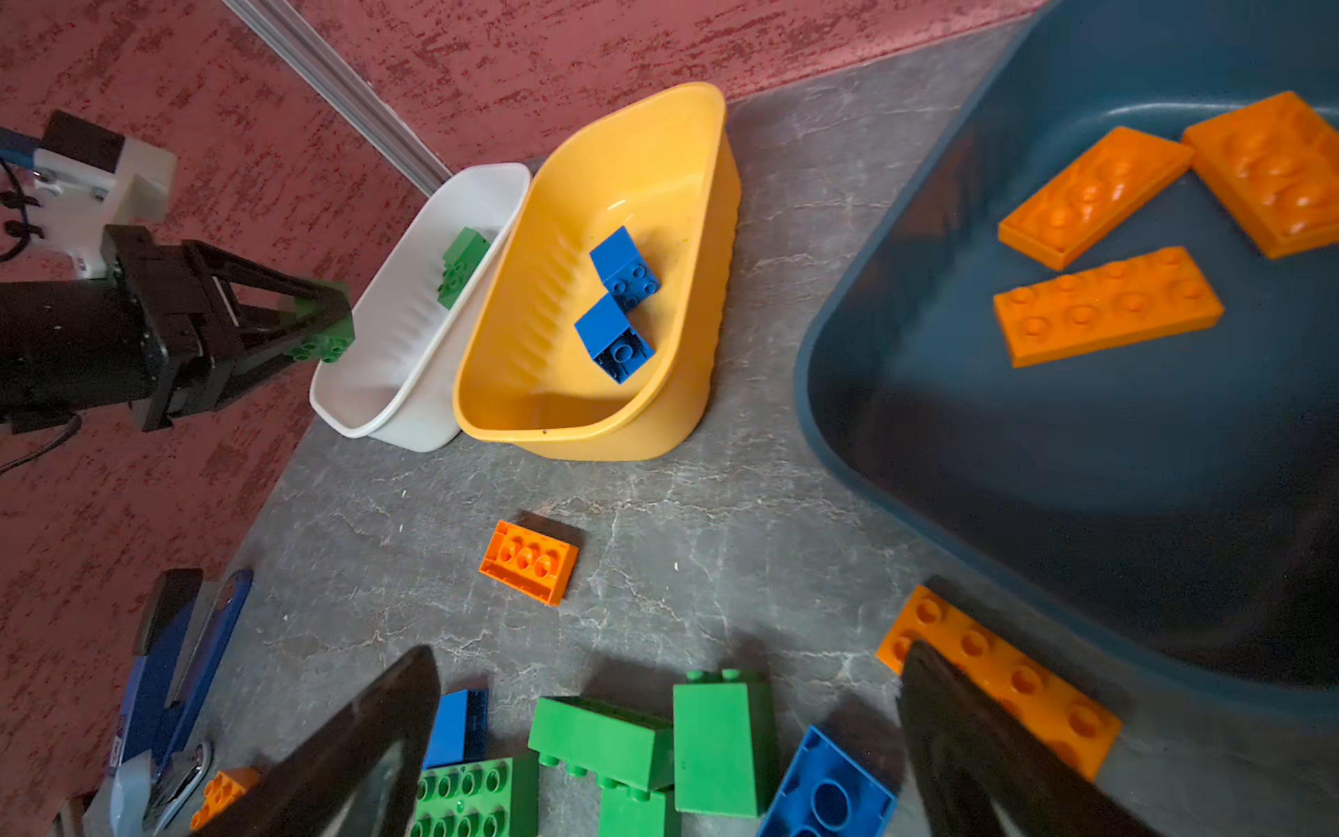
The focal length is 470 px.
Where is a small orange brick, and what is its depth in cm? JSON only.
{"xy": [1132, 164], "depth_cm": 20.6}
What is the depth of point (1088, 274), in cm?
19.8
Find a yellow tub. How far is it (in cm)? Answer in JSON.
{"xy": [644, 172], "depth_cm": 37.4}
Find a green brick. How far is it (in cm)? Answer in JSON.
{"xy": [727, 771], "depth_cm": 16.9}
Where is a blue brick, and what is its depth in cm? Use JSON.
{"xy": [830, 800], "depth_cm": 16.3}
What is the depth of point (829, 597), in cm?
20.6
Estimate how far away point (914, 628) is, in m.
0.178
